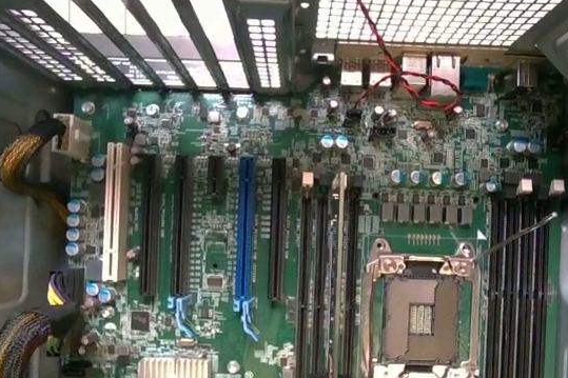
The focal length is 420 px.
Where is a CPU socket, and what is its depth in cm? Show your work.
Position in the image: (422, 316)
Edge pixels: (361, 317), (478, 321)
Span in the image = sqrt((478 - 361)**2 + (321 - 317)**2) = 117 px
True span ~ 7.8 cm
Distance from the camera = focal length * true span / span in the image = 420 * 7.8 / 117 = 28.0 cm
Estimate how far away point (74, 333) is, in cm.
25.6
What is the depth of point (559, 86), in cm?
27.3
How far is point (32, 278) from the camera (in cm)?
24.4
